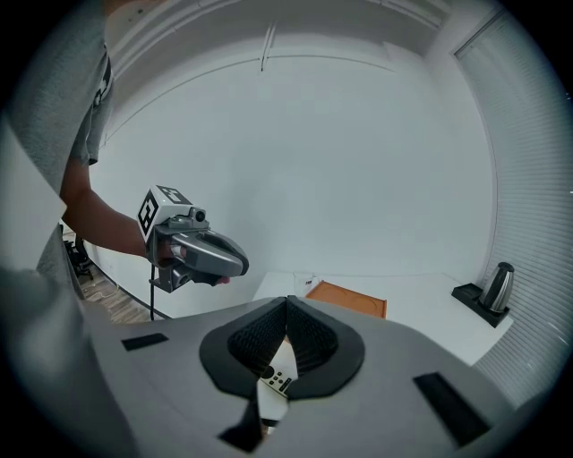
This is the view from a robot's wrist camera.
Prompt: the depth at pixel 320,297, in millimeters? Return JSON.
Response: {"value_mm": 411}

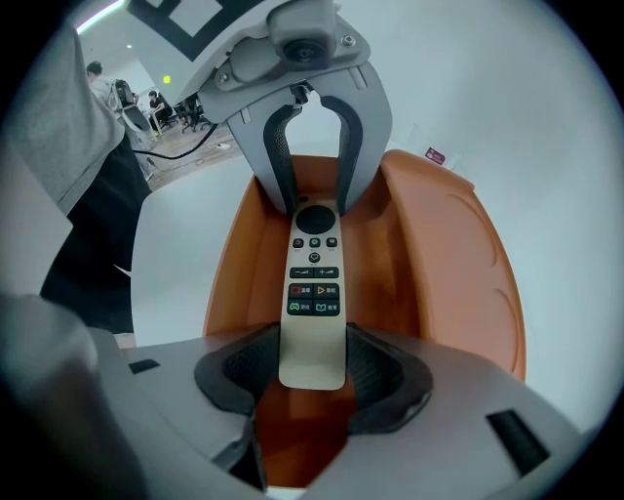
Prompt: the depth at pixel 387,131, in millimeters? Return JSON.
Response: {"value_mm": 75}

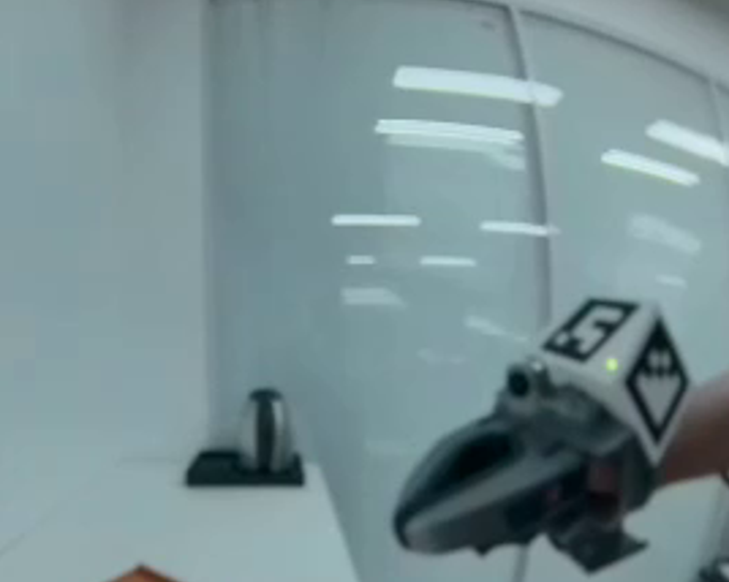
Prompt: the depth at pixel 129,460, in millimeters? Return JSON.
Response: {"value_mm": 967}

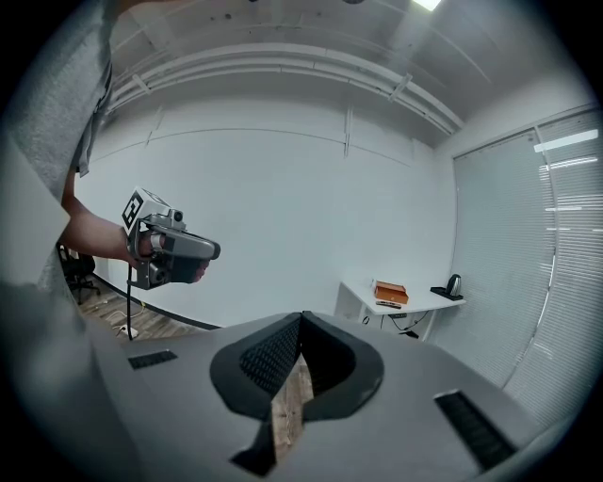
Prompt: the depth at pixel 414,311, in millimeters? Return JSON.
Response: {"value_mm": 760}

